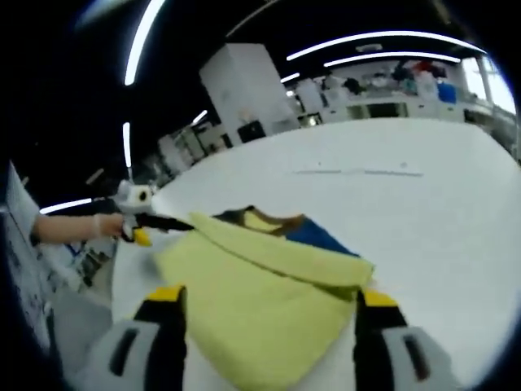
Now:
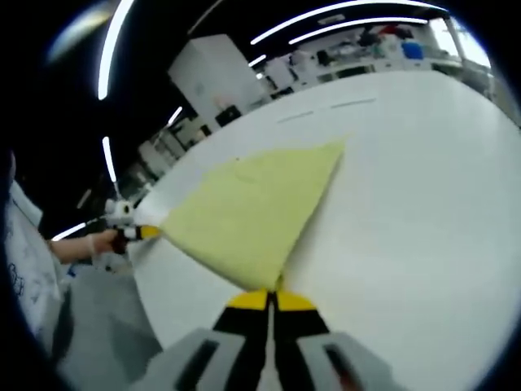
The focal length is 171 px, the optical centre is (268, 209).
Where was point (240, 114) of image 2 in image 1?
[263, 133]
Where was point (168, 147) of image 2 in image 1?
[188, 145]
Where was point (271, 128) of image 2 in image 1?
[284, 178]
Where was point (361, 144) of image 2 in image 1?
[391, 289]
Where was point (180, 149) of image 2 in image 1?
[199, 151]
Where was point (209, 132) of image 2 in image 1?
[230, 144]
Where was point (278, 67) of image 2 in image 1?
[309, 89]
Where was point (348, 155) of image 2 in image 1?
hidden
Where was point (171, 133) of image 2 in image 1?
[193, 132]
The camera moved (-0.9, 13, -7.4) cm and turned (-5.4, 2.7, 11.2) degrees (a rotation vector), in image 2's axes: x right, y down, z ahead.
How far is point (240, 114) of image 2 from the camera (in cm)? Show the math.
In image 1: (263, 133)
Lens distortion: too large to triangulate
Estimated depth: about 246.0 cm
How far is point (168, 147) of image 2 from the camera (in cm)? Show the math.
In image 1: (188, 145)
Lens distortion: too large to triangulate
Estimated depth: about 507.9 cm
